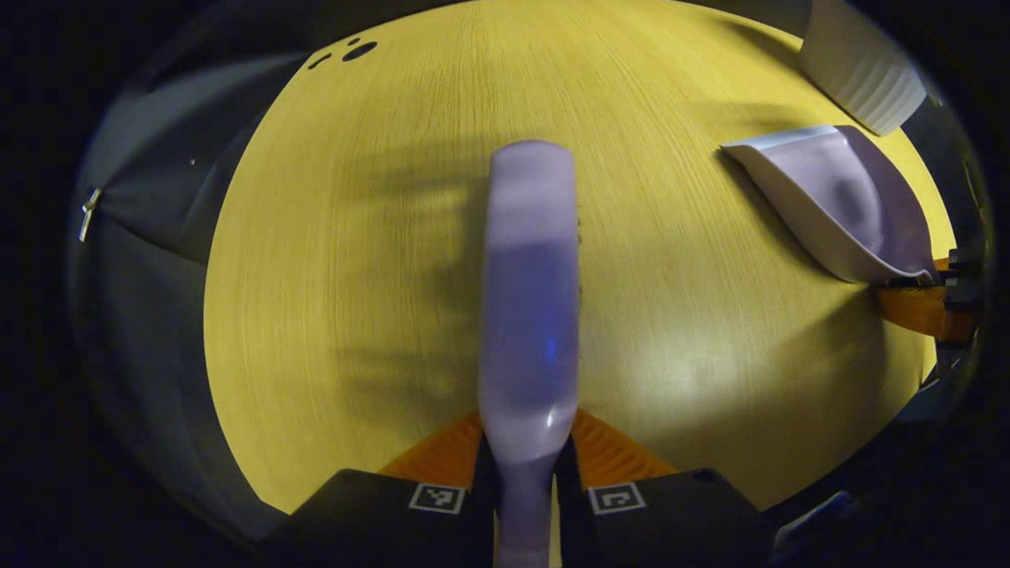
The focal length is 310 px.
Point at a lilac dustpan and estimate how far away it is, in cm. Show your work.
Position in the image: (527, 358)
Edge pixels: (479, 375), (576, 377)
Size in pixels = sqrt((576 - 479)^2 + (377 - 375)^2) = 97 px
Actual size: about 3.7 cm
Depth = focal length * actual size / size in pixels = 310 * 3.7 / 97 = 11.8 cm
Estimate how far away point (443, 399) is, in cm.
16.1
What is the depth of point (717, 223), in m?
0.169
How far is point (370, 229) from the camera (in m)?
0.194
